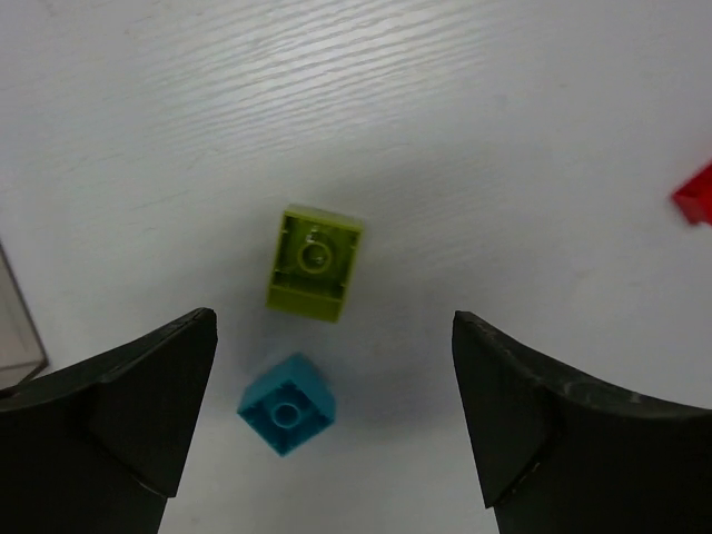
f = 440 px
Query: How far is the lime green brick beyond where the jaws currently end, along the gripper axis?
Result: 36mm
